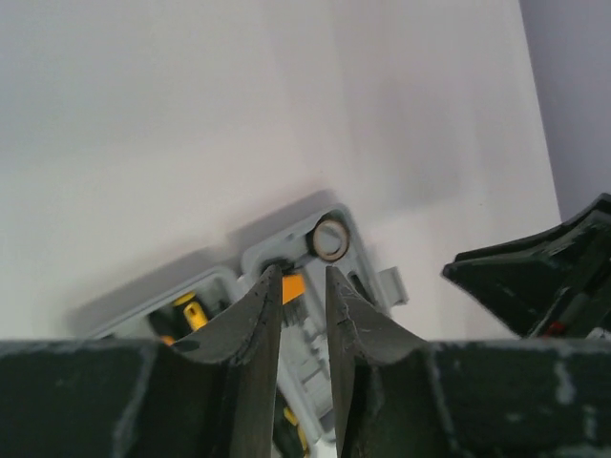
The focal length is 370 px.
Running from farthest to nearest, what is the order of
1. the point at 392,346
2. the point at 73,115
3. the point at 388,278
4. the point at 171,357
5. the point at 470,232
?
the point at 470,232 → the point at 388,278 → the point at 73,115 → the point at 392,346 → the point at 171,357

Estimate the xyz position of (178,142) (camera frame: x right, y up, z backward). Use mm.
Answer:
(-107, 71, -303)

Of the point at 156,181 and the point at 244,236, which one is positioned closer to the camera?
the point at 156,181

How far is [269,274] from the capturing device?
0.133 metres

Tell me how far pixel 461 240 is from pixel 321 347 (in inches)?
9.79

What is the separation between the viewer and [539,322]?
0.259 m

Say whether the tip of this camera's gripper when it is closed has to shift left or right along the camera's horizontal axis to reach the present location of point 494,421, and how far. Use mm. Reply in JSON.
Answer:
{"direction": "right", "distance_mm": 17}

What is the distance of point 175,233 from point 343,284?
0.704 ft

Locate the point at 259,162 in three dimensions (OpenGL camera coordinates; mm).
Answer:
(-45, 61, -339)

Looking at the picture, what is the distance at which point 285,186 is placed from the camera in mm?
352

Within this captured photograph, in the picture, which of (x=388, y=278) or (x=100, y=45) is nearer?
(x=100, y=45)

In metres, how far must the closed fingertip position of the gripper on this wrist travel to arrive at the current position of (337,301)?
0.047

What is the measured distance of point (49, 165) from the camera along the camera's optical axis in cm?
25.7

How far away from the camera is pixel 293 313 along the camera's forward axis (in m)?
0.336

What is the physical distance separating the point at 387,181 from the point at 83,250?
0.987 ft

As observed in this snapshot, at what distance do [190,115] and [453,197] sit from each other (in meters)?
0.334

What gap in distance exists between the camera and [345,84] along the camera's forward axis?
1.295 feet

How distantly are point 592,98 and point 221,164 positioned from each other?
598mm

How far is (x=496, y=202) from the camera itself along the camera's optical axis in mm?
521

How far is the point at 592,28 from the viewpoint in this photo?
1.821 ft

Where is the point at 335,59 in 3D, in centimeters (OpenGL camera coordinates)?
(2.9, 17.9, -39.0)

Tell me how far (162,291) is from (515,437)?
294 mm

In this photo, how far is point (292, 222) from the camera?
353 millimetres

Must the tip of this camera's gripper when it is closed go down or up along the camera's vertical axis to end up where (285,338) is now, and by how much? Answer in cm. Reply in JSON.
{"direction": "down", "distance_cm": 7.9}

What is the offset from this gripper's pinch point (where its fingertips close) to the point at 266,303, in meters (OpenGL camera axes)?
(-0.009, -0.002, 0.046)

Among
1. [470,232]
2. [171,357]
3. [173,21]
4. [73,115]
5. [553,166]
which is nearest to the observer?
[171,357]

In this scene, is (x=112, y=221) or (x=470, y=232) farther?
(x=470, y=232)
